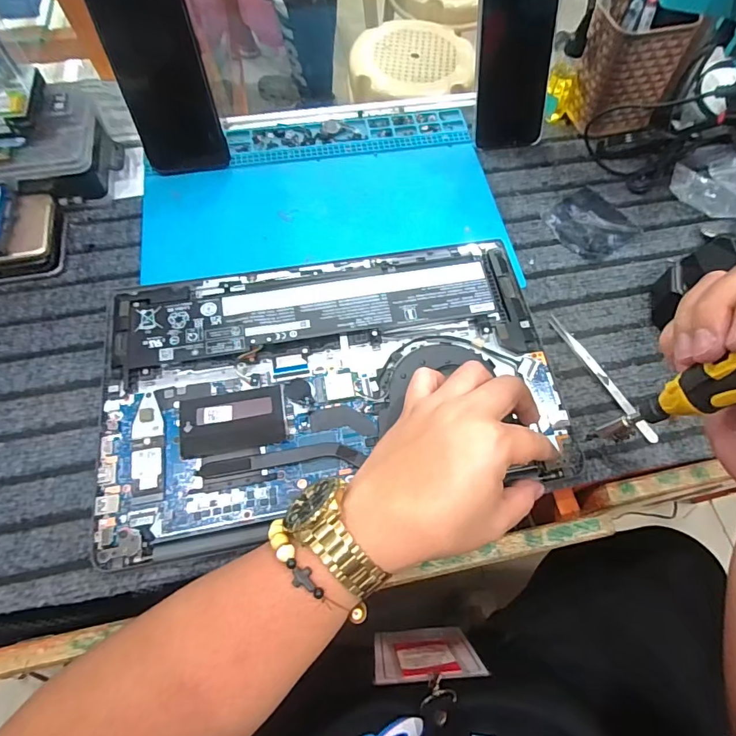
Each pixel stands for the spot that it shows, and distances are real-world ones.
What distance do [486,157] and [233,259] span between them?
11.52 inches

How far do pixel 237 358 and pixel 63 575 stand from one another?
192 mm

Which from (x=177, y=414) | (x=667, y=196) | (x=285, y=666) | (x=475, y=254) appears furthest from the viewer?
(x=667, y=196)

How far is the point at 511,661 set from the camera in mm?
390

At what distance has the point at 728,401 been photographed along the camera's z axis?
0.725ft

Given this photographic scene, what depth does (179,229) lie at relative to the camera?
45.1cm

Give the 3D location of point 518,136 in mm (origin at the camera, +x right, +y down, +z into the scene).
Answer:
(168, -253, 496)

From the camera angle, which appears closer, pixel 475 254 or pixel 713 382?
pixel 713 382

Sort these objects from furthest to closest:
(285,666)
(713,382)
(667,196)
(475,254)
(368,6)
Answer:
(368,6) → (667,196) → (475,254) → (285,666) → (713,382)

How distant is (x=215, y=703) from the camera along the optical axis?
238 mm

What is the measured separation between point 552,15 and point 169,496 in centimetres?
54.3

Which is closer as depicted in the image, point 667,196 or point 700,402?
point 700,402

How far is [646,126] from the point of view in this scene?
51.0 centimetres

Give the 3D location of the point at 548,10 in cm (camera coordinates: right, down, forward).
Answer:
(17.4, -33.8, 43.1)

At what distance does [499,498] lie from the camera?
266 mm

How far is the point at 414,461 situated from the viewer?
26.5 centimetres

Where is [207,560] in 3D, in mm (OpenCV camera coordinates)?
(-114, 139, 327)

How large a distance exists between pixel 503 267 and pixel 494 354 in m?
0.091

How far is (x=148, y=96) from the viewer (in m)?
0.438

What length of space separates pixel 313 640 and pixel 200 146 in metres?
0.452

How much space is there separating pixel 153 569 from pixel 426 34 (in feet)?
4.352

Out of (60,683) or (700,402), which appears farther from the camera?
(60,683)

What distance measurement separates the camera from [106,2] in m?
0.394
